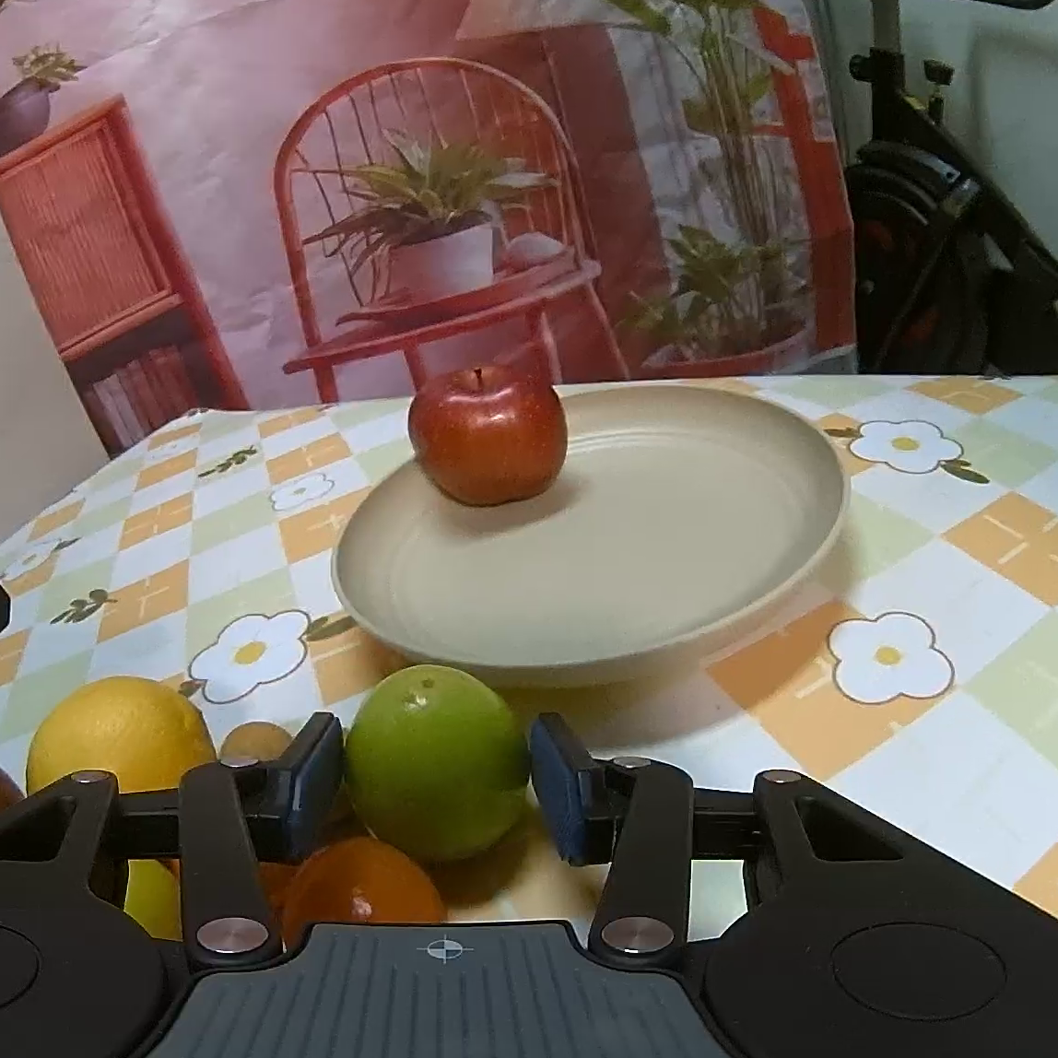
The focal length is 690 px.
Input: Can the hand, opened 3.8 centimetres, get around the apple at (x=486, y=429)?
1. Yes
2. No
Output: 2
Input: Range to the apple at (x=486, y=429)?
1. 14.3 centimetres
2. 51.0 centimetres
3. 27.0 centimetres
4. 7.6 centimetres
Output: 3
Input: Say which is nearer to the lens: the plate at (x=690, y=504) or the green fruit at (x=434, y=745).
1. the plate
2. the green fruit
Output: 2
